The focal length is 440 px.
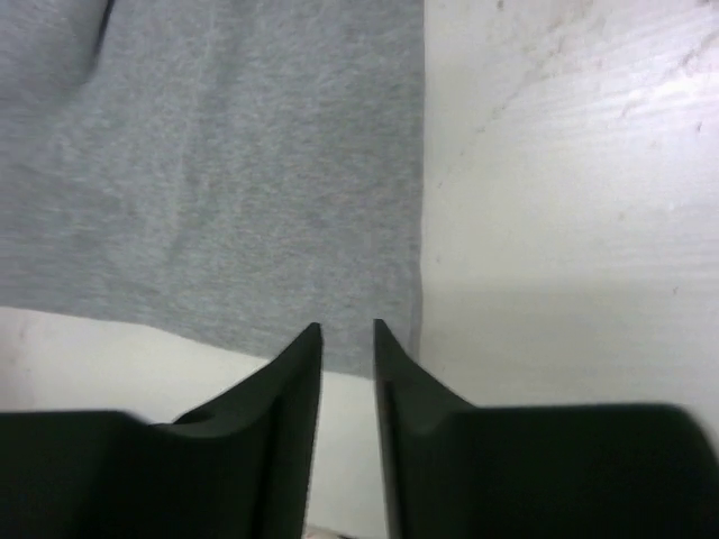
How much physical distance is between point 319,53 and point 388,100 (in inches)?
1.81

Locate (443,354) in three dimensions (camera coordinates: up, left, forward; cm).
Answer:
(-3.8, -3.8, 20.7)

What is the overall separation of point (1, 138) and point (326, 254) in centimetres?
33.6

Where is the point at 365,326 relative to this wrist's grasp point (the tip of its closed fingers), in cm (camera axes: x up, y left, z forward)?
(-0.7, -0.7, 7.5)

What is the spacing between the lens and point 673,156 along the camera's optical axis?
155mm

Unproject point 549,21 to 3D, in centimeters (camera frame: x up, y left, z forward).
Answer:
(9.7, -7.2, 16.8)

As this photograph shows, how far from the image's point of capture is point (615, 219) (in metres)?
0.166

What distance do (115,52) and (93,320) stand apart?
19.6 centimetres

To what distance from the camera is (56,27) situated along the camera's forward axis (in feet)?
0.979

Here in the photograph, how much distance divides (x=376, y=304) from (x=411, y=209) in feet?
0.165

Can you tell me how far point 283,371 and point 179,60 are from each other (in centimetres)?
23.8

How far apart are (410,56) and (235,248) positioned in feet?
0.465

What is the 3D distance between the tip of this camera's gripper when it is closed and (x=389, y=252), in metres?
0.073

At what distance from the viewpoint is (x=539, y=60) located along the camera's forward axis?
171 millimetres

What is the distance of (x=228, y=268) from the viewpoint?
0.868ft

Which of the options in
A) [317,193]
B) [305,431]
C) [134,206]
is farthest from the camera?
[134,206]

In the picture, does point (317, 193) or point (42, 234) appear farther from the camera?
point (42, 234)

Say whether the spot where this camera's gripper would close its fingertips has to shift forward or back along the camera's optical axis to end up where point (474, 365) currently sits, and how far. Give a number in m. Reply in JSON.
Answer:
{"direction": "forward", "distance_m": 0.051}

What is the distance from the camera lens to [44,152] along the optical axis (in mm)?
344

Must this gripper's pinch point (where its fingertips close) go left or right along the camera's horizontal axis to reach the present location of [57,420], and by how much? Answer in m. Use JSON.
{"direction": "left", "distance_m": 0.019}

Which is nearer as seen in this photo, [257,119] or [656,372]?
[656,372]

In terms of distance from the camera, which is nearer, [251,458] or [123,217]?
[251,458]

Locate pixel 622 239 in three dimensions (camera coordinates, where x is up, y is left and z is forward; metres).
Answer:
(0.013, -0.099, 0.166)

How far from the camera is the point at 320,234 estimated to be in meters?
0.230

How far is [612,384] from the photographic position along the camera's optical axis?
0.174 m

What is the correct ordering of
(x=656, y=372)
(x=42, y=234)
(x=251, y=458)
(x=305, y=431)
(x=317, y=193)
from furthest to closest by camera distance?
(x=42, y=234)
(x=317, y=193)
(x=656, y=372)
(x=305, y=431)
(x=251, y=458)

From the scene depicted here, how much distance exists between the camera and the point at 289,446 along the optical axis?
0.309 feet
